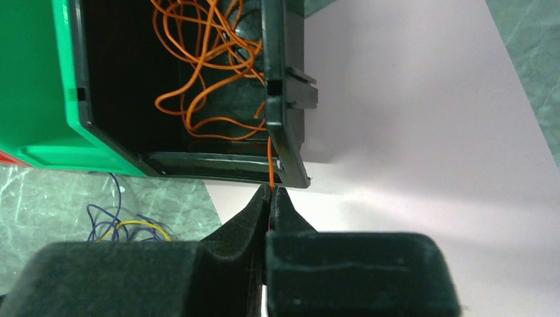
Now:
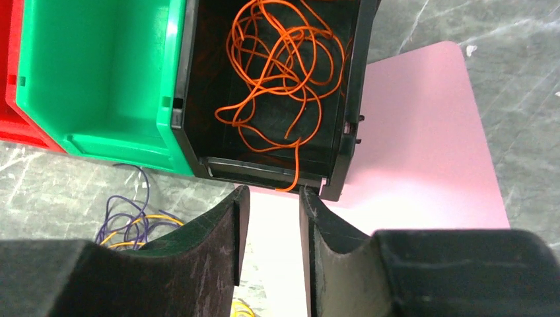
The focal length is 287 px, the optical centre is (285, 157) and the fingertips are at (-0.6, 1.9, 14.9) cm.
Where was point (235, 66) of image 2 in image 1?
[166, 42]
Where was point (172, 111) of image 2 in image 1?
[78, 105]
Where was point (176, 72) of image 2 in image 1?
[74, 58]
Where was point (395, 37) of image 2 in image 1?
out of view
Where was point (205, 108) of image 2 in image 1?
[134, 97]
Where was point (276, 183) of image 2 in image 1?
[231, 174]
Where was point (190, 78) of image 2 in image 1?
[89, 61]
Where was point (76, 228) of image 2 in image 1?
[71, 239]
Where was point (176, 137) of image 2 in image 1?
[94, 134]
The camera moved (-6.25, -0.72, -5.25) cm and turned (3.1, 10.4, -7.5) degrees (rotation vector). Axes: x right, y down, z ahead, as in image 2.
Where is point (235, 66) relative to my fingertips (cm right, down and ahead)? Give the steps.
Match in image 1: (166, 42)
Lens distortion: small
Without the rotation = (166, 42) rotated by (-3.1, -10.4, 7.5) degrees = (120, 31)
Parallax in x = 120 - 235 = -115 px
Pixels from centre = 120 - 285 = -165 px
Depth = (focal length * move right - pixels from centre * move ahead) / parallax = (287 * (-6.25) - (-165) * (-5.25)) / (-115) = (-1793.75 - 866.25) / (-115) = -2660 / (-115) = 23.1 cm
Right of the camera = (x - centre x) * depth / focal length = (235 - 285) * 23.1 / 287 = -4.0 cm
Down from the camera = (y - centre y) * depth / focal length = (66 - 157) * 23.1 / 287 = -7.3 cm
Offset = (right, down, depth) - fingertips = (-4.0, -7.3, 23.1) - (-0.6, 1.9, 14.9) = (-3.4, -9.2, 8.2) cm
Between the fingers? no
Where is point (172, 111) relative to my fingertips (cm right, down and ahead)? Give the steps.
Match in image 1: (78, 105)
Lens distortion: small
Without the rotation = (78, 105) rotated by (-3.1, -10.4, 7.5) degrees = (-1, 79)
Parallax in x = -1 - 172 = -173 px
Pixels from centre = -1 - 285 = -286 px
Depth = (focal length * move right - pixels from centre * move ahead) / parallax = (287 * (-6.25) - (-286) * (-5.25)) / (-173) = (-1793.75 - 1501.5) / (-173) = -3295.25 / (-173) = 19.0 cm
Right of the camera = (x - centre x) * depth / focal length = (172 - 285) * 19.0 / 287 = -7.5 cm
Down from the camera = (y - centre y) * depth / focal length = (111 - 157) * 19.0 / 287 = -3.0 cm
Offset = (right, down, depth) - fingertips = (-7.5, -3.0, 19.0) - (-0.6, 1.9, 14.9) = (-6.9, -4.9, 4.1) cm
Between the fingers? no
